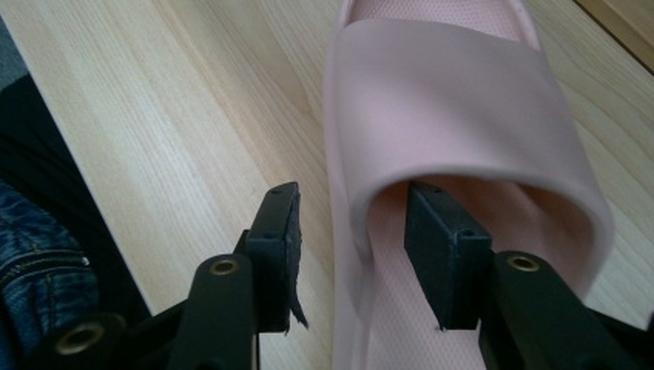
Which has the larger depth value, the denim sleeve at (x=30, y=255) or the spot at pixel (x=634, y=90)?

the denim sleeve at (x=30, y=255)

